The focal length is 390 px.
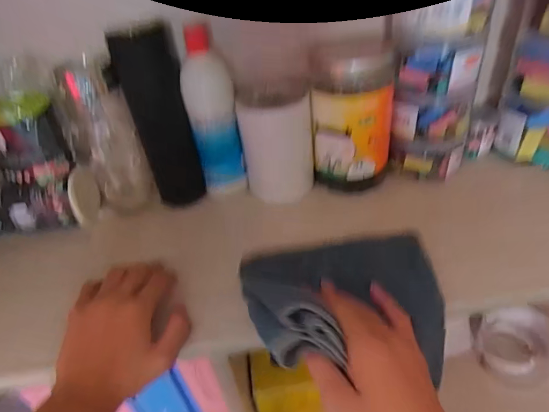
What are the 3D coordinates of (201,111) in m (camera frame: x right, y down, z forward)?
(-0.086, -0.110, 0.456)

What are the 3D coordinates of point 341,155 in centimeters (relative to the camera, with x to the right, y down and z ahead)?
(8.0, -6.1, 47.5)

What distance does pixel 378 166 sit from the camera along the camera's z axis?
19.44 inches

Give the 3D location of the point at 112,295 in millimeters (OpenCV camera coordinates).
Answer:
(-146, 81, 346)

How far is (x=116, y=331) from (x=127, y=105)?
26.5 cm

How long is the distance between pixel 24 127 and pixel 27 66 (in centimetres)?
6.6

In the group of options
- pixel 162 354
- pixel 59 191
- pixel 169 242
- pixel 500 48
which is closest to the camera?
pixel 162 354

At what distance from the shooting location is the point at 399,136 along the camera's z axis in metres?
0.49

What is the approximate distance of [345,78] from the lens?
433 millimetres

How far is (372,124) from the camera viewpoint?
0.45 metres

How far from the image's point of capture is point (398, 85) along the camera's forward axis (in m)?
0.46

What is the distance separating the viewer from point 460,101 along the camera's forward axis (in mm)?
456

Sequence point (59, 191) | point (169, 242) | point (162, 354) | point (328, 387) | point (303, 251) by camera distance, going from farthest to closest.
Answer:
point (169, 242)
point (59, 191)
point (303, 251)
point (162, 354)
point (328, 387)

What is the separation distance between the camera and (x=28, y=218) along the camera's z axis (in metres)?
0.47

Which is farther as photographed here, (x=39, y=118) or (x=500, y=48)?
(x=500, y=48)

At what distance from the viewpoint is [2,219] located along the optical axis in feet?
1.55

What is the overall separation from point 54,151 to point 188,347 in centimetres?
28.1

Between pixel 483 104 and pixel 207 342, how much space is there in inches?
19.17

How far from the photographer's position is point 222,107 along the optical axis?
0.46 metres

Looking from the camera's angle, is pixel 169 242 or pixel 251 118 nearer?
pixel 251 118

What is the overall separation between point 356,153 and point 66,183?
35.1 centimetres

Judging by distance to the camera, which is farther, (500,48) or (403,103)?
(500,48)

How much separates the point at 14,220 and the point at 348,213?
1.383 ft
